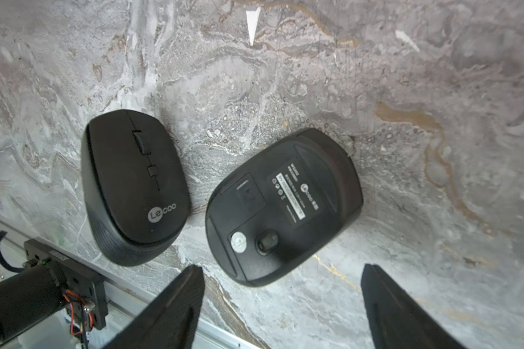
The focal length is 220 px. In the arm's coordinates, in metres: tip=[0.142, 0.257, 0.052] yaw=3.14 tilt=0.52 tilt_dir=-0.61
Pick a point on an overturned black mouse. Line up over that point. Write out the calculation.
Overturned black mouse: pixel (284, 206)
Going straight down, the gripper lands at: (296, 260)
Offset right in the image ≈ -0.008 m
Offset up in the image ≈ 0.024 m
Image right, in the arm's axes = (cos(yaw), sin(yaw)) = (cos(3.14), sin(3.14)) = (-1.000, 0.002)
Image up, in the arm's axes = (-sin(yaw), cos(yaw)) = (-0.002, -1.000)
Move = offset right × image right + offset up × image up = -0.008 × (-1.000, 0.002) + 0.024 × (-0.002, -1.000) = (0.008, -0.024) m
New position = tip + move = (0.142, 0.257) + (0.008, -0.024) = (0.150, 0.233) m
Distance to move = √(0.008² + (-0.024)²) = 0.025 m
Lined up before moving (within 0.02 m)? 0.025 ≥ 0.02, so no
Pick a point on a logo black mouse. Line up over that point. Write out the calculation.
Logo black mouse: pixel (135, 187)
Going straight down, the gripper lands at: (296, 260)
Offset right in the image ≈ -0.104 m
Offset up in the image ≈ 0.023 m
Image right, in the arm's axes = (cos(yaw), sin(yaw)) = (cos(3.14), sin(3.14)) = (-1.000, 0.002)
Image up, in the arm's axes = (-sin(yaw), cos(yaw)) = (-0.002, -1.000)
Move = offset right × image right + offset up × image up = -0.104 × (-1.000, 0.002) + 0.023 × (-0.002, -1.000) = (0.104, -0.023) m
New position = tip + move = (0.142, 0.257) + (0.104, -0.023) = (0.246, 0.234) m
Distance to move = √(0.104² + (-0.023)²) = 0.107 m
Lined up before moving (within 0.02 m)? 0.107 ≥ 0.02, so no
